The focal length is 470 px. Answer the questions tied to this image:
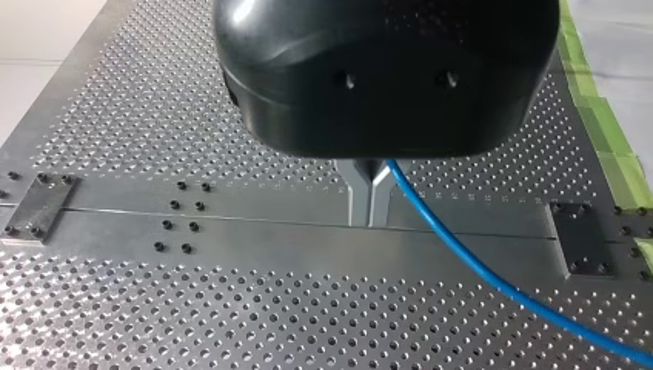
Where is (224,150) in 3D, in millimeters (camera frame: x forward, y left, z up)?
(620, 143, 65)

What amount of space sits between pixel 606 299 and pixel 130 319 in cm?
48.5

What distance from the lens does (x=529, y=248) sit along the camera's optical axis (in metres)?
0.527

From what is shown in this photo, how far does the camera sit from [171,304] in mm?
477

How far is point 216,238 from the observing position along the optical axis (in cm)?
53.0

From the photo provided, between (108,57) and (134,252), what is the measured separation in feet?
1.286

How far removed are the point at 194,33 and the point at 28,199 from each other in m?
0.393

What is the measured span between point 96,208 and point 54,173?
0.090 meters

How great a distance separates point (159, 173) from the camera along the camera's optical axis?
1.944ft

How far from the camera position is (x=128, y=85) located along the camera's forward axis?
705 mm

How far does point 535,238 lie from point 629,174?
177mm

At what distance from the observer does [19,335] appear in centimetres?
45.5

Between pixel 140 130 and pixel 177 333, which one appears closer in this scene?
pixel 177 333

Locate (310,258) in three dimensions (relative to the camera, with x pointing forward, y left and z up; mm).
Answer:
(515, 24, -65)

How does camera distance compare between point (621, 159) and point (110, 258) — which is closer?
point (110, 258)

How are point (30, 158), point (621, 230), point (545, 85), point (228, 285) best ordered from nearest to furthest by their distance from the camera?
point (228, 285)
point (621, 230)
point (30, 158)
point (545, 85)

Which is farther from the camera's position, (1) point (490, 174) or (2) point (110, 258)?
(1) point (490, 174)

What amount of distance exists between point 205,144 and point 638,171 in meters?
0.565

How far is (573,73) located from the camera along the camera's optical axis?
73.9 cm

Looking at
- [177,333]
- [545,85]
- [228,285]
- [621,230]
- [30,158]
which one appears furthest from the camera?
[545,85]

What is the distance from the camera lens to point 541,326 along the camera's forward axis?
468 millimetres

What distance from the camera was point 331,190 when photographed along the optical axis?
578 mm

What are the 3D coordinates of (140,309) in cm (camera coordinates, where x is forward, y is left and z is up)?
(47.4, 19.3, -11.0)
